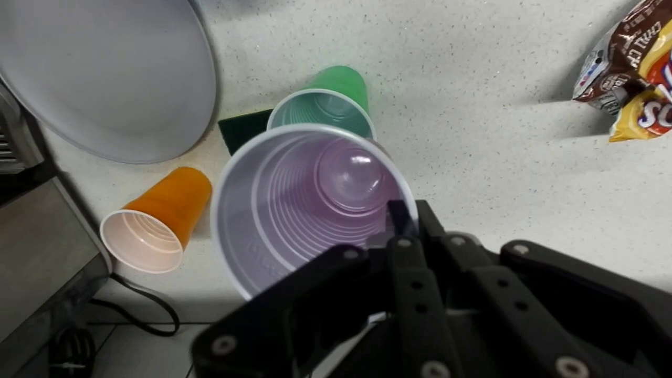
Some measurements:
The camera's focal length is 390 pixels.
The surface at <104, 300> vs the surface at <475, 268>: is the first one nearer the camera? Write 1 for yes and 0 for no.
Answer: 0
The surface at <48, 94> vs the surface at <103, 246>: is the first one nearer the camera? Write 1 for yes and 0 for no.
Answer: 1
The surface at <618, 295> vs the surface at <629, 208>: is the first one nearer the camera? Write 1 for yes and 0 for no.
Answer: 1
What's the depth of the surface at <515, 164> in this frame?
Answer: 43.4 centimeters.
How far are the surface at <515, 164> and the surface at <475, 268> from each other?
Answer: 37.0 centimeters.
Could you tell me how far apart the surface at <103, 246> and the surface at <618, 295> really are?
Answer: 66.4 centimeters.
